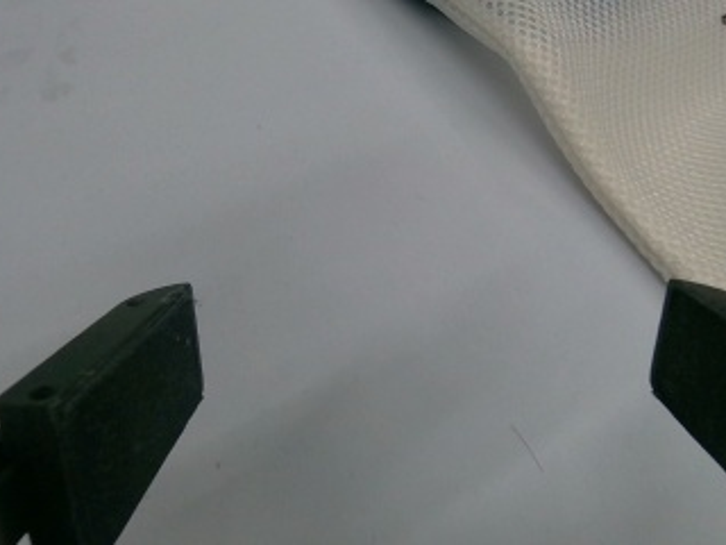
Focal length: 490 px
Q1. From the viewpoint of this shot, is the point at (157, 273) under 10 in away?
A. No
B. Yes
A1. B

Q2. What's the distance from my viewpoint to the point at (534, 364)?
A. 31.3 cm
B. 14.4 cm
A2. B

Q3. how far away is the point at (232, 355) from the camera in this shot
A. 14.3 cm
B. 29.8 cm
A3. A

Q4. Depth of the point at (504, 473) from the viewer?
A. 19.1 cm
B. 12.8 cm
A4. B

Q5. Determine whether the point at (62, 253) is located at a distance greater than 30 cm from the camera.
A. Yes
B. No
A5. B

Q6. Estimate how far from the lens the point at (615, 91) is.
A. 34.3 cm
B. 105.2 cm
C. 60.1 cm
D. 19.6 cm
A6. D

